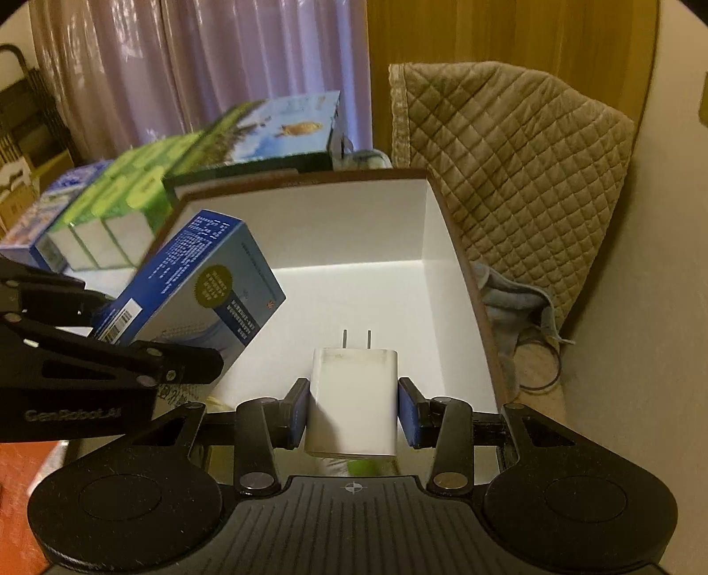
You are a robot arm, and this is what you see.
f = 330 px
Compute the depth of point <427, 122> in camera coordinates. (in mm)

414 millimetres

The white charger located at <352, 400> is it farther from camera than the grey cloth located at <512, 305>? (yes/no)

no

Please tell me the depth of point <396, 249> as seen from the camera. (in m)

0.357 metres

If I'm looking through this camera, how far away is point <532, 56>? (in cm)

34.1 centimetres

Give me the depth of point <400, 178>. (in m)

0.290 metres

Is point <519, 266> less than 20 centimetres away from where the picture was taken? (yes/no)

no

